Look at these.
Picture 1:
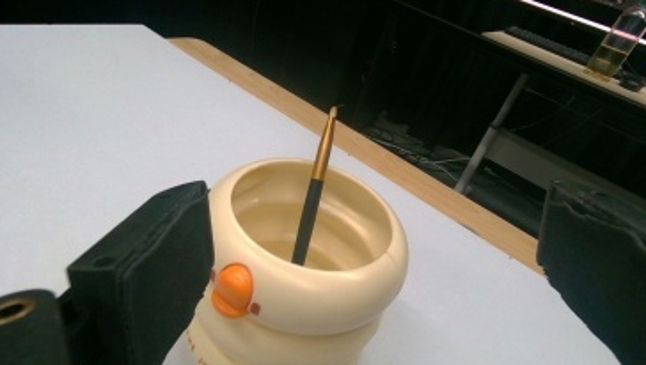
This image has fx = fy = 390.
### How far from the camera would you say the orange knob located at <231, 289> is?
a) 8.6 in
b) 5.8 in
b)

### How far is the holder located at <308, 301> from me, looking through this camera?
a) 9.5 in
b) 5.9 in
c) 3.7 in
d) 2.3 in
b)

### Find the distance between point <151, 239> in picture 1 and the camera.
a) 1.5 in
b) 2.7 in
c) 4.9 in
b)

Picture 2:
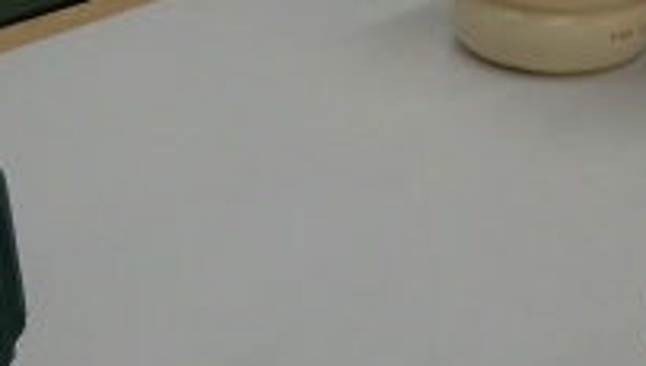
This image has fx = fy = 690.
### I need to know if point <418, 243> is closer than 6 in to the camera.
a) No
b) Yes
a)

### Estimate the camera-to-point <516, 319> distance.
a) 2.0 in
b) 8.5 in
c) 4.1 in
b)

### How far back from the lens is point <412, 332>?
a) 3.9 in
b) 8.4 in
b)

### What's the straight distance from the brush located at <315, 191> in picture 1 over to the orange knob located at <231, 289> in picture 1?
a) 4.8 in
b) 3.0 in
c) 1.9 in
b)

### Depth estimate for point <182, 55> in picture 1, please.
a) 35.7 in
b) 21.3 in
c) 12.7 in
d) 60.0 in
b)

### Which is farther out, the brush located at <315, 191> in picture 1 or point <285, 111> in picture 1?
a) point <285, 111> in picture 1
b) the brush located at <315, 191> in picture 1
a)

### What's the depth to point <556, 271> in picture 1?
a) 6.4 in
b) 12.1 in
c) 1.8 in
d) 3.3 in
d)

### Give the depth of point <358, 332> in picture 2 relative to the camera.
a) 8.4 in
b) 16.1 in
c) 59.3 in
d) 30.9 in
a)

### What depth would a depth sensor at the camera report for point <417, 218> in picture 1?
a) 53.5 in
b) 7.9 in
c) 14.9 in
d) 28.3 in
c)

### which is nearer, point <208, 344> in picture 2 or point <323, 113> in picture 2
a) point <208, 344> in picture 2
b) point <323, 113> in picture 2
a)

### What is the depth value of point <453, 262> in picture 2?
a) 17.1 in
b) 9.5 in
b)

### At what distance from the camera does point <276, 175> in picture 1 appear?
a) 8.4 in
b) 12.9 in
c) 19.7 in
a)

